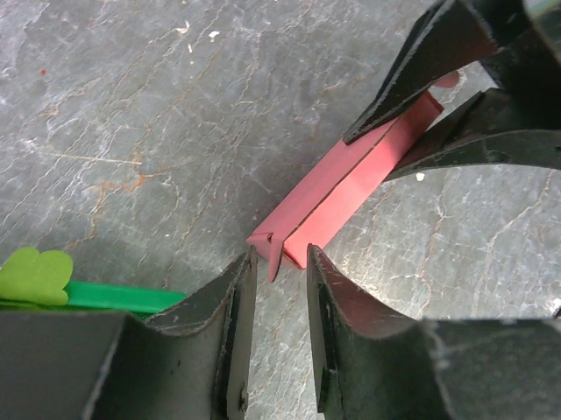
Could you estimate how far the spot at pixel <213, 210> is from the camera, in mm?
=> From the look of it, the spot at pixel <213, 210> is 250 mm from the camera.
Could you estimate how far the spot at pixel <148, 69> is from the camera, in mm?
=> From the look of it, the spot at pixel <148, 69> is 266 mm from the camera.
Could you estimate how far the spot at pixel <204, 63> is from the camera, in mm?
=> From the look of it, the spot at pixel <204, 63> is 272 mm from the camera.
